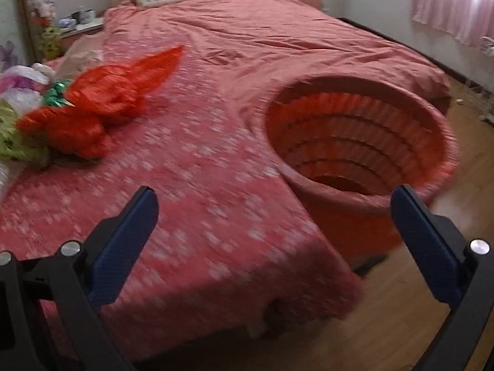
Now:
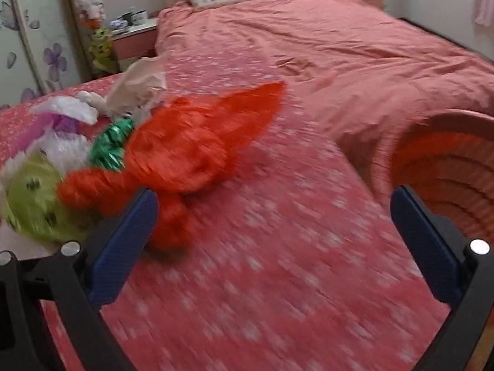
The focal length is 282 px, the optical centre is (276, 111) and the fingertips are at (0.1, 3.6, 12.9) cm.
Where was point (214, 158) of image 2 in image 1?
[126, 95]
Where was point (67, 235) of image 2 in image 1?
[21, 152]
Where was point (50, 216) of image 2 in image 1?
[8, 142]
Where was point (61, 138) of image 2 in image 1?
[20, 91]
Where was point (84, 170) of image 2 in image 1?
[36, 109]
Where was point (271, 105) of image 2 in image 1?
[173, 62]
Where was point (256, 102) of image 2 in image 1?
[163, 62]
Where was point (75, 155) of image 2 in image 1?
[30, 104]
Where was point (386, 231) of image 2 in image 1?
[250, 147]
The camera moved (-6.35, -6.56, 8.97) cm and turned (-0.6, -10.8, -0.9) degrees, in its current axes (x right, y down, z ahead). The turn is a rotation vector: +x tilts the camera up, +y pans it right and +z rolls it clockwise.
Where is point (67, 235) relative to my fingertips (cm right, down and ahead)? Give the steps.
Same point in image 1: (21, 152)
Lens distortion: too large to triangulate
Depth ~ 17.1 cm
Right of the camera ~ -17.5 cm
Down from the camera ~ 10.4 cm
From the fingertips = (right, down, depth) - fingertips = (-17.5, 10.4, 17.1) - (0.1, 3.6, 12.9) = (-17.6, 6.8, 4.2) cm
Between the fingers? no
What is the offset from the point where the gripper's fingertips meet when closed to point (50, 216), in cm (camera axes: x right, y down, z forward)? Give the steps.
Same point in image 1: (8, 142)
Lens distortion: too large to triangulate
Depth ~ 17.7 cm
Right of the camera ~ -20.2 cm
Down from the camera ~ 9.4 cm
From the fingertips = (right, down, depth) - fingertips = (-20.2, 9.4, 17.7) - (0.1, 3.6, 12.9) = (-20.3, 5.8, 4.8) cm
Between the fingers? no
